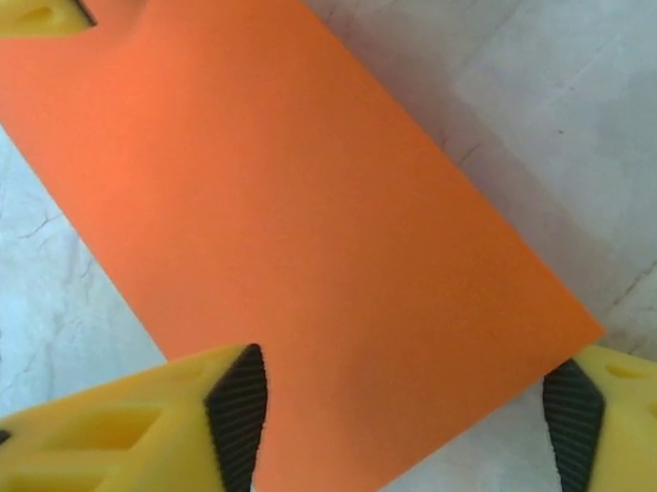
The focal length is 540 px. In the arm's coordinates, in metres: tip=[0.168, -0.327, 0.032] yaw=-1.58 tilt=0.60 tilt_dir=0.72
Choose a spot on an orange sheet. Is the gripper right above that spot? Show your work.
Orange sheet: pixel (252, 190)
Going straight down, the gripper lands at: (414, 362)
Offset right in the picture ≈ -0.033 m
Offset up in the picture ≈ 0.031 m
Picture right, in the arm's axes = (cos(yaw), sin(yaw)) = (cos(-1.58), sin(-1.58)) = (-0.009, -1.000)
Picture up, in the arm's axes = (-sin(yaw), cos(yaw)) = (1.000, -0.009)
Move = offset right × picture right + offset up × picture up = -0.033 × (-0.009, -1.000) + 0.031 × (1.000, -0.009) = (0.031, 0.033) m
New position = tip + move = (0.168, -0.327) + (0.031, 0.033) = (0.199, -0.294) m
Length of the move = √(0.031² + 0.033²) = 0.045 m
Lined up (within 0.02 m)? 0.045 ≥ 0.02, so no
